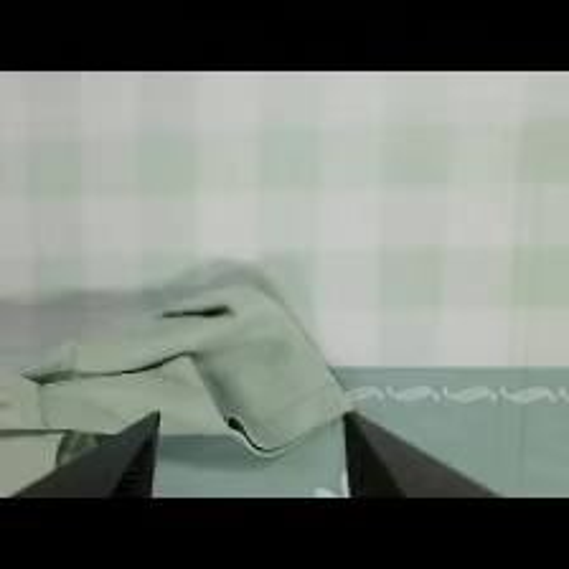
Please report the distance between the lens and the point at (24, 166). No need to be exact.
16 in
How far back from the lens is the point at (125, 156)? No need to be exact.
16 in
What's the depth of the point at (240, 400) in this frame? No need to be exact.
16 in
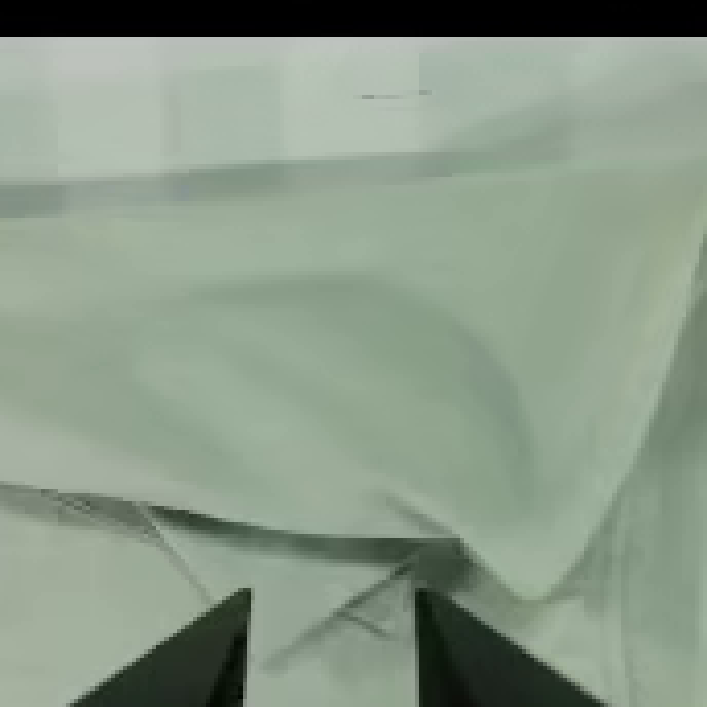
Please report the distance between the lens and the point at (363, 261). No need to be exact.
11 in
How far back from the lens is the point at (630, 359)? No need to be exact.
10 in
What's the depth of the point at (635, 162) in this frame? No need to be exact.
10 in
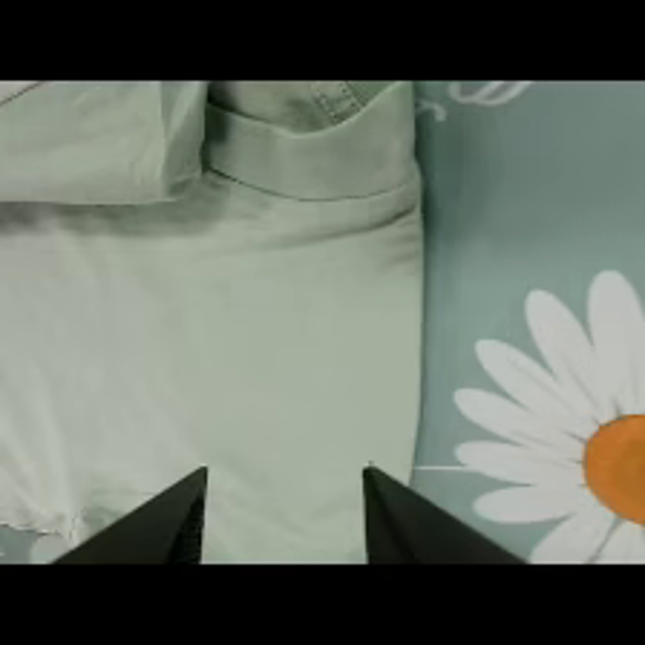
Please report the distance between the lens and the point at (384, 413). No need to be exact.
10 in
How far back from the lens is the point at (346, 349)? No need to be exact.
10 in
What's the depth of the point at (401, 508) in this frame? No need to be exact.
6 in
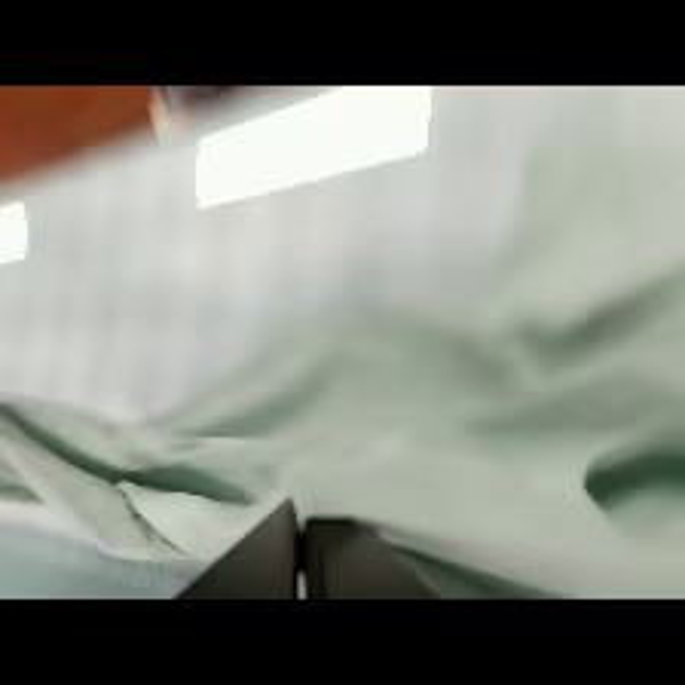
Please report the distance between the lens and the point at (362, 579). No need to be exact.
5 in
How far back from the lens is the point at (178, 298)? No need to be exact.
25 in
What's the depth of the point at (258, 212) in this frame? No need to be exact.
23 in
